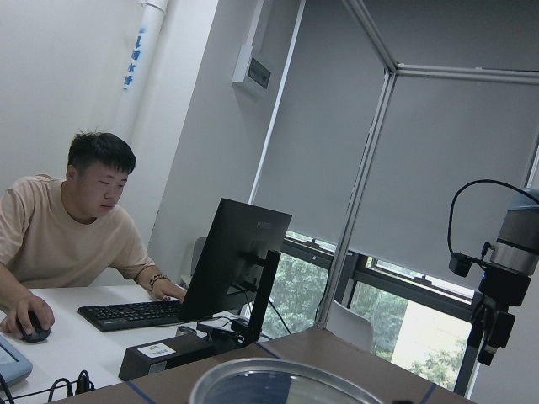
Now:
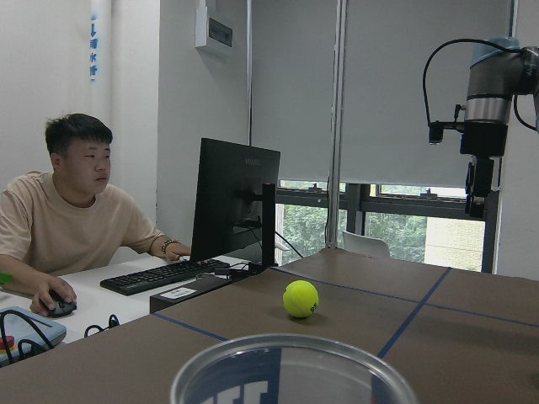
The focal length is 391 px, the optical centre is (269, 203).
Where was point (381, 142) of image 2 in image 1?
[389, 218]
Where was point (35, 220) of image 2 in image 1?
[31, 226]
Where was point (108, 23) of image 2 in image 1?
[154, 39]
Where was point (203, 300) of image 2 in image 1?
[181, 376]
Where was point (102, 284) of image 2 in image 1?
[80, 311]
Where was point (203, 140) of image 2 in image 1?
[223, 200]
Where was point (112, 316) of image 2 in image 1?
[83, 372]
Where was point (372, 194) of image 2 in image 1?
[368, 265]
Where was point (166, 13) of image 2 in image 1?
[213, 45]
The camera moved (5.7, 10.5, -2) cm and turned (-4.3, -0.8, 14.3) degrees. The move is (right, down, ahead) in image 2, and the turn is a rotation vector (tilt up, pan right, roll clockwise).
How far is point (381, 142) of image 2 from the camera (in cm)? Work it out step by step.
In image 1: (389, 218)
Lens distortion: small
With the camera's turn undone = (389, 218) rotated by (4.3, 0.8, -14.3) degrees = (392, 158)
Disparity in y = 158 − 142 = 16 px
Pixels from centre = 158 − 203 = -45 px
Depth = (focal length × move down − pixels from centre × move ahead) ÷ disparity = (391 × 10.5 − (-45) × (-2)) ÷ 16 = (4105.5 − 90) ÷ 16 = 4015.5 ÷ 16 = 251.0 cm
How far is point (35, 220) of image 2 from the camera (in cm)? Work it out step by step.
In image 1: (31, 226)
Lens distortion: small
With the camera's turn undone = (31, 226) rotated by (4.3, 0.8, -14.3) degrees = (49, 253)
Disparity in y = 253 − 220 = 33 px
Pixels from centre = 253 − 203 = 50 px
Depth = (focal length × move down − pixels from centre × move ahead) ÷ disparity = (391 × 10.5 − 50 × (-2)) ÷ 33 = (4105.5 − (-100)) ÷ 33 = 4205.5 ÷ 33 = 127.4 cm
